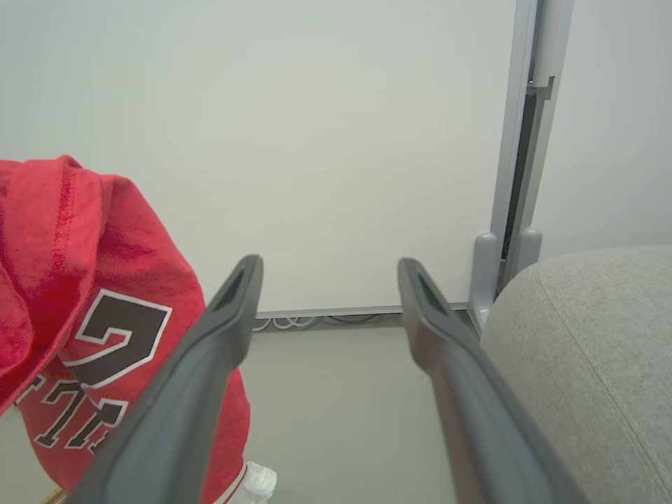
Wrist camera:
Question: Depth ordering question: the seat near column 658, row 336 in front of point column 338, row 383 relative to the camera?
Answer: yep

